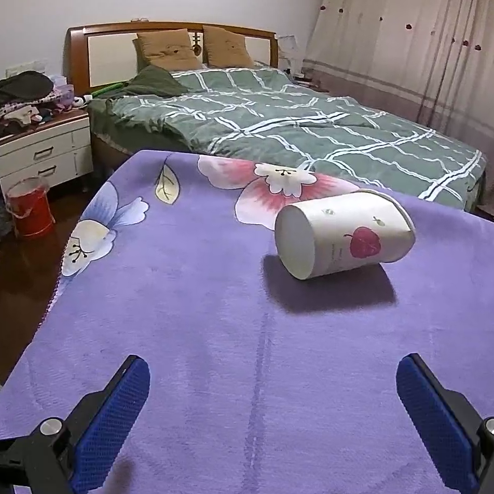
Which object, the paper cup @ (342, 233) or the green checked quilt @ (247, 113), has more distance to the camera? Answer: It would be the green checked quilt.
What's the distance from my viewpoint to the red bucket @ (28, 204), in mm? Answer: That's 1186 millimetres.
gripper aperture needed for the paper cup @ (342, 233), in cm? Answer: Approximately 5.2 centimetres.
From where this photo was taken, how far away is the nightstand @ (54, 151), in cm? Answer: It's about 131.7 centimetres away.
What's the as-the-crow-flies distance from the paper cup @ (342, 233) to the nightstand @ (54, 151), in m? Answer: Roughly 1.740 metres.
